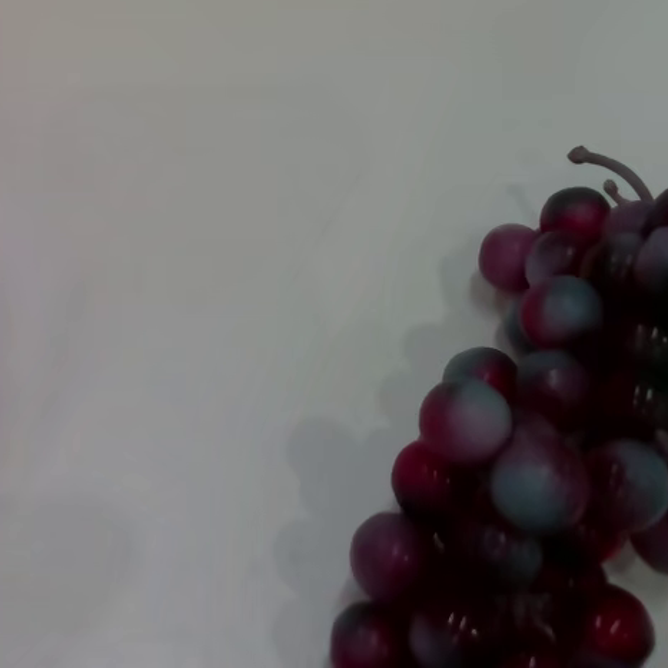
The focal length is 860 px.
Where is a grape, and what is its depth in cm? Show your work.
Pixel: (564, 455)
Opposite edges: (513, 526), (567, 444)
Size in the image = sqrt((567 - 513)^2 + (526 - 444)^2) = 98 px
Real size: about 1.8 cm
Depth = focal length * real size / size in the image = 860 * 1.8 / 98 = 15.8 cm
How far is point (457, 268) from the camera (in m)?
0.225
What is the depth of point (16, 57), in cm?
25.4
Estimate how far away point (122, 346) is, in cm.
21.7
